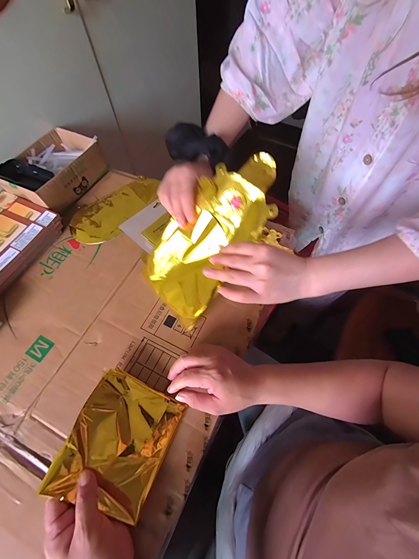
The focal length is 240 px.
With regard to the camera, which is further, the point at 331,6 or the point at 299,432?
the point at 299,432

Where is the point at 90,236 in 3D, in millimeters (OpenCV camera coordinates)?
(-243, -88, 496)

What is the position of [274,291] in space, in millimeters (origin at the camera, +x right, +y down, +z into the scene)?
(82, 15, 307)

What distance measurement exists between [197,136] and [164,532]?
54.3 centimetres

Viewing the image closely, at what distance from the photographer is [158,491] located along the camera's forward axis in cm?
31.3

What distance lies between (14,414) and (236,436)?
0.442 metres

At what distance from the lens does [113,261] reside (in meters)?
0.466

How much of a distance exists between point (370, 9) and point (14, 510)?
76.2 cm

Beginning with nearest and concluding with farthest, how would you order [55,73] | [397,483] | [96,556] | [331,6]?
[397,483], [96,556], [331,6], [55,73]

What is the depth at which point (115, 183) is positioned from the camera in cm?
57.3

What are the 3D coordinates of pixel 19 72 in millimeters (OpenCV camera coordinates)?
(-418, -454, 532)

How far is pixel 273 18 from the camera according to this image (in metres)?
0.351

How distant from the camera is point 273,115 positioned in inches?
15.82

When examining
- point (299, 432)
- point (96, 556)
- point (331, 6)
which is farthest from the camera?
point (299, 432)

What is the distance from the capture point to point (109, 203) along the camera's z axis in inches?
21.37

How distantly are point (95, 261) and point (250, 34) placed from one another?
0.445 meters

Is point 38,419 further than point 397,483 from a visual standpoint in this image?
Yes

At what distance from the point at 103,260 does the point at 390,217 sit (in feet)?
1.730

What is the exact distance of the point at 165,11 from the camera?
0.798 metres

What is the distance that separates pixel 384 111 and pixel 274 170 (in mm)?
186

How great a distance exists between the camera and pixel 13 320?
0.420 metres

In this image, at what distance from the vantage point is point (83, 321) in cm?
41.0

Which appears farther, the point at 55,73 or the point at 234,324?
the point at 55,73
